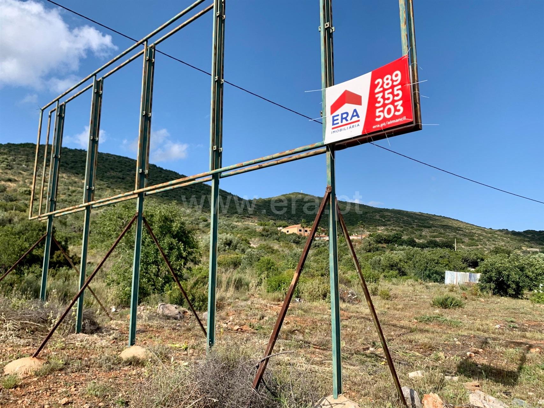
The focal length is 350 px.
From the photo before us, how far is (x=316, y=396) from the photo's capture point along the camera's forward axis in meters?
3.82

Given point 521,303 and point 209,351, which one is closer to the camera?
point 209,351

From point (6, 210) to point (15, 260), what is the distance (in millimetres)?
13932

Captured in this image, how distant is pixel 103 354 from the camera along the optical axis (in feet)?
19.2

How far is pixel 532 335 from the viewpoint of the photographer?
8.77m

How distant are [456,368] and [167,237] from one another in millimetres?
9346

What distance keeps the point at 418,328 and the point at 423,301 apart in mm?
5918

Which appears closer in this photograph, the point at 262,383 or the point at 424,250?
the point at 262,383

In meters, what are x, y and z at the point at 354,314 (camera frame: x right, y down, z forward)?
(2.55, 3.42, 10.96)

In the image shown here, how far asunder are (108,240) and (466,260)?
91.5ft

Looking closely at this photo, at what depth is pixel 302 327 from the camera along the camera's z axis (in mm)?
8859

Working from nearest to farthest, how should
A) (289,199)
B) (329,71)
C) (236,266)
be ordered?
(329,71), (236,266), (289,199)

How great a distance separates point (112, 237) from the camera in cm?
1244

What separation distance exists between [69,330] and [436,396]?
682 centimetres

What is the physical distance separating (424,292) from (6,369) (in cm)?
1685

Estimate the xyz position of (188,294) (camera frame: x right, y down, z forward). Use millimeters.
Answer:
(-2516, 2723, 10688)

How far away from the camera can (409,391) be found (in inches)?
166

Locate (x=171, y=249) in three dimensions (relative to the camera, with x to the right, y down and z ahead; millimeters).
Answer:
(-3509, 1582, 12312)

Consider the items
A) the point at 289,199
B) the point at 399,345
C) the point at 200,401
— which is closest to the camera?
the point at 200,401

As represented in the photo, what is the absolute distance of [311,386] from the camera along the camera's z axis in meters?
3.95

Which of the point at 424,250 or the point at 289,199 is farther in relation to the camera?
the point at 289,199

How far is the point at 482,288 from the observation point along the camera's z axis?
724 inches

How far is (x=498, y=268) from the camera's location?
1811 centimetres
